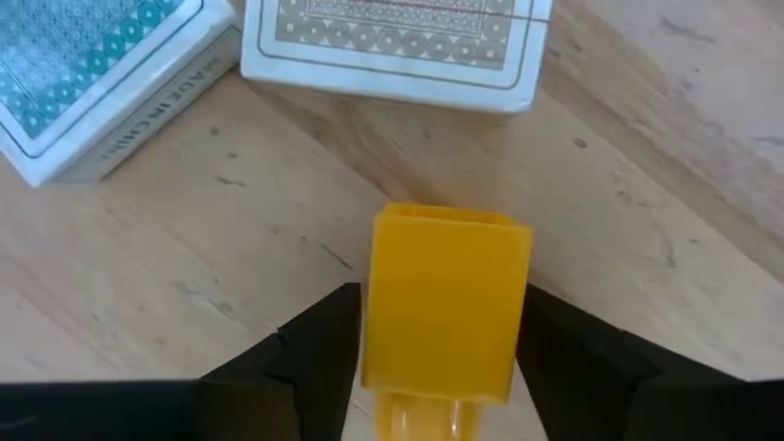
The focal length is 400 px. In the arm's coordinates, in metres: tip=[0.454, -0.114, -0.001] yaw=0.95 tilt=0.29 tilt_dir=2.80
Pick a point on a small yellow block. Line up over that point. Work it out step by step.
Small yellow block: pixel (450, 252)
Spot straight below the gripper: (431, 293)
Offset right in the picture ≈ 0.003 m
Offset up in the picture ≈ 0.015 m
Picture right, in the arm's axes = (cos(yaw), sin(yaw)) = (cos(0.95), sin(0.95)) = (0.582, 0.813)
Picture up, in the arm's axes = (-sin(yaw), cos(yaw)) = (-0.813, 0.582)
Move = offset right × picture right + offset up × picture up = 0.003 × (0.582, 0.813) + 0.015 × (-0.813, 0.582) = (-0.010, 0.011) m
Target = tip + move = (0.454, -0.114) + (-0.010, 0.011) = (0.444, -0.103) m
Length of the move = √((-0.010)² + 0.011²) = 0.015 m
Lined up already (within 0.02 m)? 0.015 < 0.02, so yes
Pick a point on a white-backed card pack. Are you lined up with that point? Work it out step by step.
White-backed card pack: pixel (445, 53)
Spot straight below the gripper: (431, 293)
Offset right in the picture ≈ 0.002 m
Offset up in the picture ≈ 0.057 m
Picture right, in the arm's axes = (cos(yaw), sin(yaw)) = (cos(0.95), sin(0.95)) = (0.582, 0.813)
Picture up, in the arm's axes = (-sin(yaw), cos(yaw)) = (-0.813, 0.582)
Move = offset right × picture right + offset up × picture up = 0.002 × (0.582, 0.813) + 0.057 × (-0.813, 0.582) = (-0.045, 0.035) m
Target = tip + move = (0.454, -0.114) + (-0.045, 0.035) = (0.409, -0.079) m
Length of the move = √((-0.045)² + 0.035²) = 0.057 m
Lined up (within 0.02 m)? 0.057 ≥ 0.02, so no
